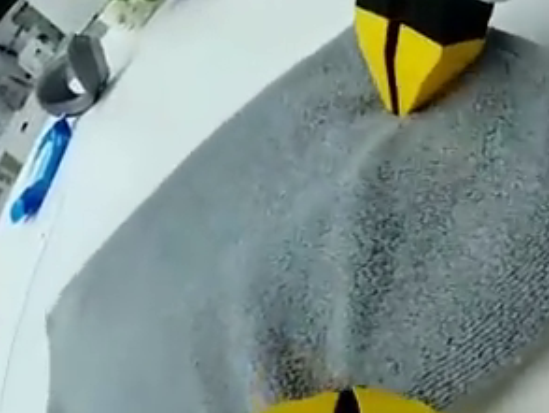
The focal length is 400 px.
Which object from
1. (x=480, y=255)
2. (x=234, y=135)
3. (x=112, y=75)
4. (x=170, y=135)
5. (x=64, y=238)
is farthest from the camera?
(x=112, y=75)

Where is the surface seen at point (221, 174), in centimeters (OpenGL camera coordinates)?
(-2.9, 1.7, -21.1)

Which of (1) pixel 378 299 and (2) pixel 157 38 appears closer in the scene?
(1) pixel 378 299

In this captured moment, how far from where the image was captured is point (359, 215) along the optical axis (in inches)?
5.57

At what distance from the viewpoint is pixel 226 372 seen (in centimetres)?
14.8

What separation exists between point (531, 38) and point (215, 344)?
19.7 centimetres

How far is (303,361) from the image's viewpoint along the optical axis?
0.427ft

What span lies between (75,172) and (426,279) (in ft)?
1.551

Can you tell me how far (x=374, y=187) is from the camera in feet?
0.470

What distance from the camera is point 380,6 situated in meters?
0.132

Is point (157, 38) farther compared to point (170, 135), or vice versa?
point (157, 38)

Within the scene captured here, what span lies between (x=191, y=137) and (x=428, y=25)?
7.98 inches

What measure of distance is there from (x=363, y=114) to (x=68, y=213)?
0.370 meters

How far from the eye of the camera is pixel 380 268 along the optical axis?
5.02 inches

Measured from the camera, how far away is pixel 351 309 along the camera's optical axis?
127 mm

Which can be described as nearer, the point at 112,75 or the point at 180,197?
the point at 180,197

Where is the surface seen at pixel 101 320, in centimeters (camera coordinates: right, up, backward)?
(-11.4, -7.0, -23.0)

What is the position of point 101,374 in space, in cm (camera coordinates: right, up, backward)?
(-10.9, -9.8, -20.8)

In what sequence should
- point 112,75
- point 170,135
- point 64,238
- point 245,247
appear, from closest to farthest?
point 245,247 → point 170,135 → point 64,238 → point 112,75

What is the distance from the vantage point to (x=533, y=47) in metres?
0.127

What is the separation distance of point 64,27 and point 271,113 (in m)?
3.947

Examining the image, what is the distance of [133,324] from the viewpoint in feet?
0.669

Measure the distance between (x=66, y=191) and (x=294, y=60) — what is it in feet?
1.184
